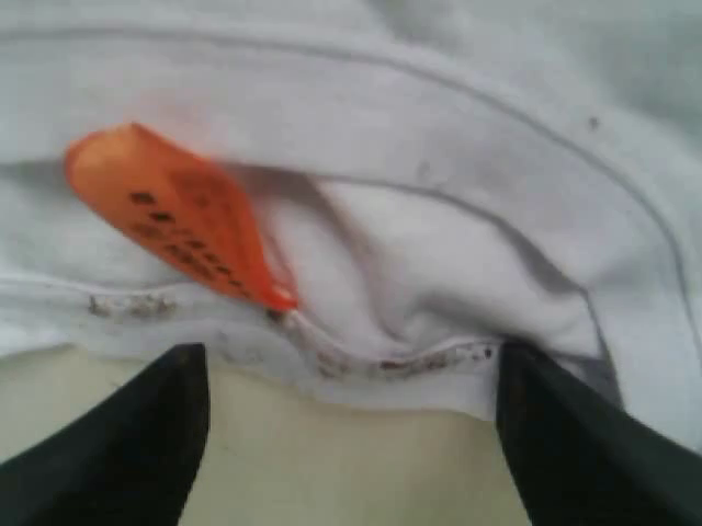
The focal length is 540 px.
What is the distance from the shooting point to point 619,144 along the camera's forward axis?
73 millimetres

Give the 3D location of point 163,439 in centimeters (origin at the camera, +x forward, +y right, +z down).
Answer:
(9.5, -3.2, 3.5)

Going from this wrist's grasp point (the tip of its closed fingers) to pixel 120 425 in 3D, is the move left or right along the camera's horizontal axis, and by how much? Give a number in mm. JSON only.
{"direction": "left", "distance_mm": 36}

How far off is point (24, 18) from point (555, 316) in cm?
8.7

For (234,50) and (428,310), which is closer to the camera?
(234,50)

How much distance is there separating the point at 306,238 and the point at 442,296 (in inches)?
0.96

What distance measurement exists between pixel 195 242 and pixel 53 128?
0.024 meters

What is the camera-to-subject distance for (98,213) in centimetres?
6.7

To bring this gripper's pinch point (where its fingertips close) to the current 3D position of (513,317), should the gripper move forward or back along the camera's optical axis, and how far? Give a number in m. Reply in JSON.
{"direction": "back", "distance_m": 0.028}

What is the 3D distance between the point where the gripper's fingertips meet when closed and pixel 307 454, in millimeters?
26

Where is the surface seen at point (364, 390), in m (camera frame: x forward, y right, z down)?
(0.108, 0.003, 0.031)

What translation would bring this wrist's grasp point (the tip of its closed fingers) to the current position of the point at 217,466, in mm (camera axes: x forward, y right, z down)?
(19, -35, 26)

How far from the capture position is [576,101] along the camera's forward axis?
0.069m

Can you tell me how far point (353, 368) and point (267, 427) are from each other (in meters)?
0.038

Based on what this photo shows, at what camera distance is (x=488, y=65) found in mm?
67

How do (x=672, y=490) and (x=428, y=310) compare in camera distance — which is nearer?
(x=672, y=490)

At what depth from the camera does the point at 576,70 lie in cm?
6.7

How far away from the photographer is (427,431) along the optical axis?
0.119 meters

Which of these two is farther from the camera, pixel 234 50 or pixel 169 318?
pixel 169 318

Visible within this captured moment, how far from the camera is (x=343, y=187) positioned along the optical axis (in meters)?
0.078

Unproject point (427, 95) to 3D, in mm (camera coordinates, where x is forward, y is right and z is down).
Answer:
(70, 10, -18)

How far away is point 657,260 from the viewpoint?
8.2cm

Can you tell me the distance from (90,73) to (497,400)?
3.71 inches

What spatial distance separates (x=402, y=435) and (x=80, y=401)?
2.96 inches

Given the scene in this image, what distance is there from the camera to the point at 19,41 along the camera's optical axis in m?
0.067
